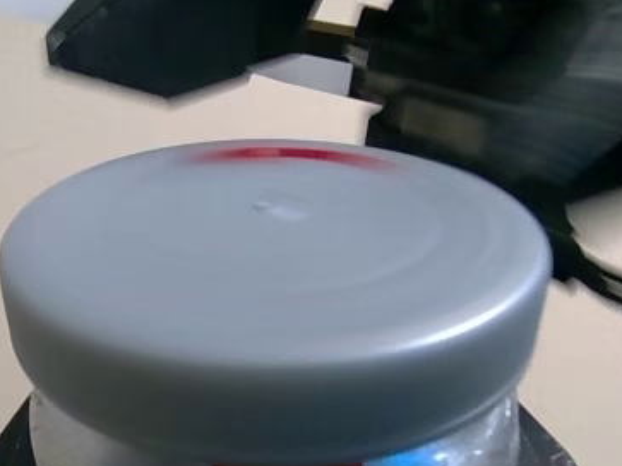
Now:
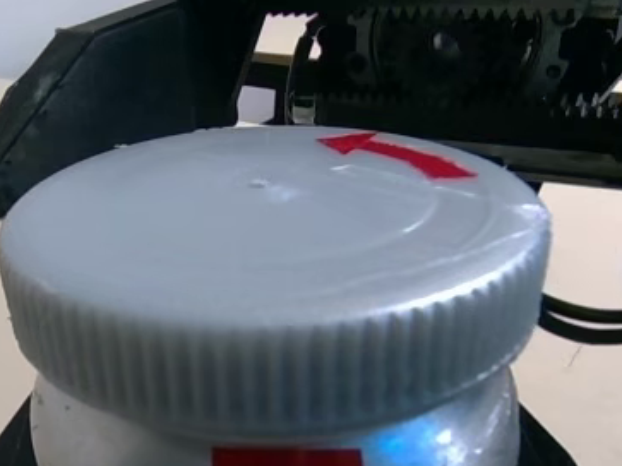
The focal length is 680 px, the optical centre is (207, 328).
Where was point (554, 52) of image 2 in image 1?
moved
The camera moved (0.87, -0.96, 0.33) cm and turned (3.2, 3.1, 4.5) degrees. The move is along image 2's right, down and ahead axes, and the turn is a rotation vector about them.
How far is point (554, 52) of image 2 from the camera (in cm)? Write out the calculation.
Match in image 1: it moved, so can't triangulate
Estimated depth ~ 12.5 cm
